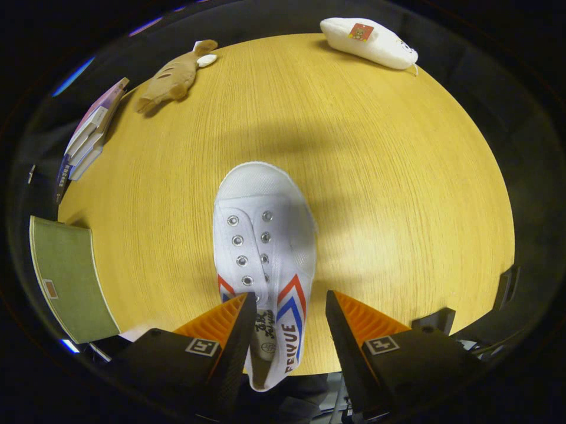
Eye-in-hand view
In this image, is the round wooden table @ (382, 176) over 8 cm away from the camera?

yes

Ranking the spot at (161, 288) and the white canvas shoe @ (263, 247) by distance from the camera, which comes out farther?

the spot at (161, 288)

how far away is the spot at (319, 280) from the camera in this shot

17.6 cm

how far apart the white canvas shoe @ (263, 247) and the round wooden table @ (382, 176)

14.7 cm

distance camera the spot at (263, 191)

15.8 cm

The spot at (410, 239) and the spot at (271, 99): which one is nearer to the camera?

the spot at (410, 239)

